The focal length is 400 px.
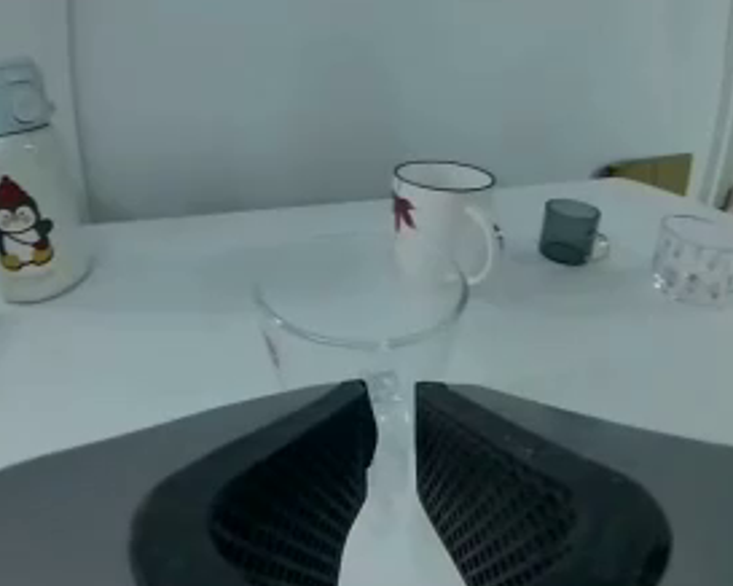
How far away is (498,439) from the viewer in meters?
0.079

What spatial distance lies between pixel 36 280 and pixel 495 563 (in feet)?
1.107

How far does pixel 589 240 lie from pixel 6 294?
496 millimetres

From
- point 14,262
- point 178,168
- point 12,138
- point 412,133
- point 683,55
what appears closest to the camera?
point 12,138

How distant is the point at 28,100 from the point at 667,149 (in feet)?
4.667

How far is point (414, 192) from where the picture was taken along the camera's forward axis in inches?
10.56

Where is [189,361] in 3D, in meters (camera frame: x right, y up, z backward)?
(-0.112, -0.047, -0.253)

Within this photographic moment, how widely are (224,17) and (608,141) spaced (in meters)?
0.888

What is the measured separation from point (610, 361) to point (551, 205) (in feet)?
0.531

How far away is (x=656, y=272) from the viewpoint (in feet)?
1.115

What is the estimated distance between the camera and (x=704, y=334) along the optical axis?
0.281 meters

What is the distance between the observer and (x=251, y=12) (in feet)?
1.395

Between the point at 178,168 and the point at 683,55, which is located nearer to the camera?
the point at 178,168

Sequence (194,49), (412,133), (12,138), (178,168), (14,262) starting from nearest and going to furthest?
(12,138)
(14,262)
(194,49)
(178,168)
(412,133)

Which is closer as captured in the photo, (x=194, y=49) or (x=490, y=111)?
(x=194, y=49)

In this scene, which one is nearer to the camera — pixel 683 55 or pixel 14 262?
pixel 14 262

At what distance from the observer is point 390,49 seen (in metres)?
0.524

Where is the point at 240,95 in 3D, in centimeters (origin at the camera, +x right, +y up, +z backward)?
(-17.1, 25.5, -47.8)

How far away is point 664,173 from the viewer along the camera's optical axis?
1.016m

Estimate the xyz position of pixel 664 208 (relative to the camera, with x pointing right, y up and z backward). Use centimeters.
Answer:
(45.1, 10.7, -51.9)

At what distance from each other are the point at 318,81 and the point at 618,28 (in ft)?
2.419

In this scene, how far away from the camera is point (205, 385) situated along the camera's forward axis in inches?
9.40

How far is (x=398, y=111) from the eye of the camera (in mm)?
582
